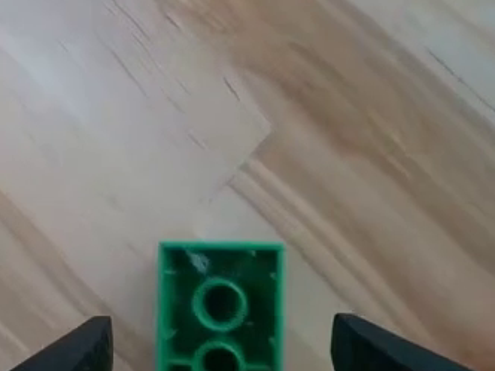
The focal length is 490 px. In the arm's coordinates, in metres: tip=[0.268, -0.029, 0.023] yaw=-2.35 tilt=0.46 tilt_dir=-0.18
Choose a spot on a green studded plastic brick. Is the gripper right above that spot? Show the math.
Green studded plastic brick: at (216, 365)
Spot straight below the gripper: (241, 324)
Gap right in the image: about -0.006 m
Gap up in the image: about -0.011 m
Image right, in the arm's axes = (cos(yaw), sin(yaw)) = (cos(-2.35), sin(-2.35)) = (-0.703, -0.711)
Image up, in the arm's axes = (-sin(yaw), cos(yaw)) = (0.711, -0.703)
Move = gap right * image right + gap up * image up = -0.006 * (-0.703, -0.711) + (-0.011) * (0.711, -0.703) = (-0.004, 0.012) m
Target = tip + move = (0.268, -0.029) + (-0.004, 0.012) = (0.264, -0.017) m
Length of the move = sqrt((-0.004)^2 + 0.012^2) = 0.013 m
Lined up (within 0.02 m)? 0.013 < 0.02, so yes
